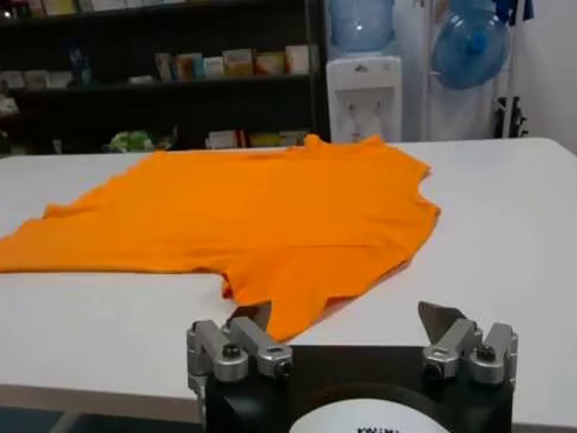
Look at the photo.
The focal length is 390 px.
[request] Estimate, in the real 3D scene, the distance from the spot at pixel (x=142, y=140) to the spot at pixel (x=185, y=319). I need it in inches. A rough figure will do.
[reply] around 72 inches
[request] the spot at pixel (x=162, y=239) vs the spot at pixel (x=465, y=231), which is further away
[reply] the spot at pixel (x=162, y=239)
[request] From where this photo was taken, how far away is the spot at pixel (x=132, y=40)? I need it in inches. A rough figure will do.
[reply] around 81 inches
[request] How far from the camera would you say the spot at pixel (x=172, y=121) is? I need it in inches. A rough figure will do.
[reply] around 86 inches
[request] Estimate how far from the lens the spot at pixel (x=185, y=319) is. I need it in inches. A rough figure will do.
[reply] around 13 inches
